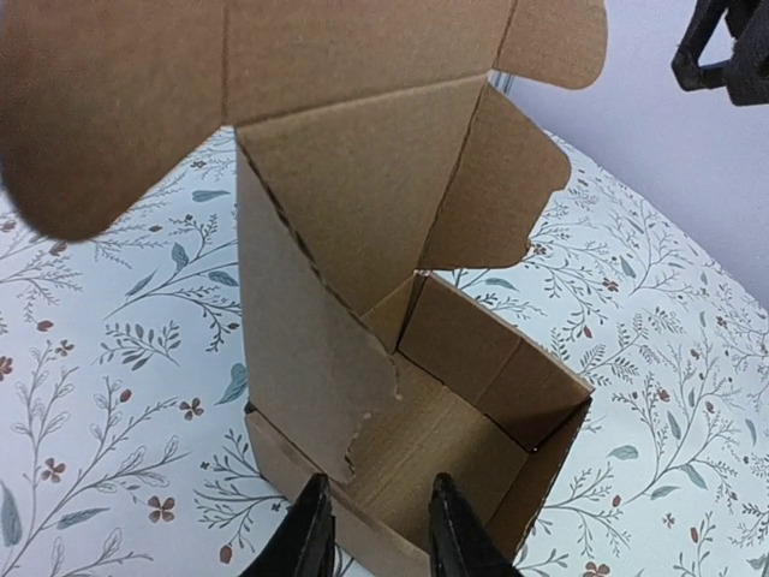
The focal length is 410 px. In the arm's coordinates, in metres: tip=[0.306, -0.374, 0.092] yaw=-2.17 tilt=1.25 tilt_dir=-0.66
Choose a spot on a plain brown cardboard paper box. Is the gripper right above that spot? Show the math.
Plain brown cardboard paper box: pixel (388, 167)
Where the gripper would land: (356, 528)
Error right in the picture ≈ -0.008 m, after correcting for the viewing angle (in raw pixels, the point is right of the landing spot)
Error up in the picture ≈ 0.073 m
Picture right, in the arm's axes = (cos(yaw), sin(yaw)) = (cos(-2.17), sin(-2.17)) = (-0.564, -0.826)
Picture up, in the arm's axes = (-sin(yaw), cos(yaw)) = (0.826, -0.564)
Move = error right * picture right + error up * picture up = -0.008 * (-0.564, -0.826) + 0.073 * (0.826, -0.564) = (0.065, -0.035) m
New position = tip + move = (0.306, -0.374) + (0.065, -0.035) = (0.371, -0.409) m
Length of the move = sqrt(0.065^2 + (-0.035)^2) = 0.074 m
Lined up (within 0.02 m)? 0.074 >= 0.02, so no
